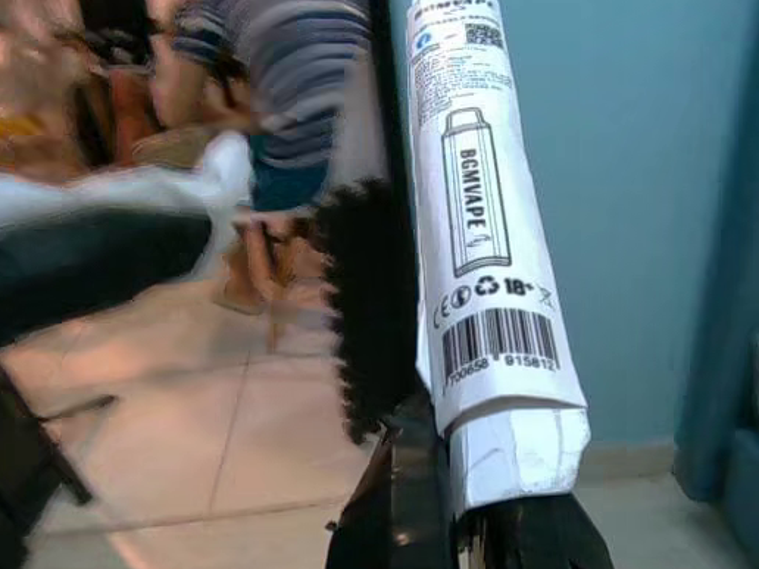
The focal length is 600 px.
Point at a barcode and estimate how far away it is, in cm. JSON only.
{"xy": [494, 333], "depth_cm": 8.0}
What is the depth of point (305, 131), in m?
1.10
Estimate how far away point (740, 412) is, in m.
0.86
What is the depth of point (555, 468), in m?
0.07
